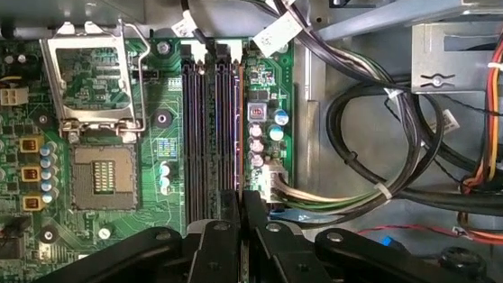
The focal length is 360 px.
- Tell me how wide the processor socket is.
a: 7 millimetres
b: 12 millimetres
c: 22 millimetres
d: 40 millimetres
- d: 40 millimetres
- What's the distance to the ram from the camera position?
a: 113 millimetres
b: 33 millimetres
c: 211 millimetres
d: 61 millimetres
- c: 211 millimetres
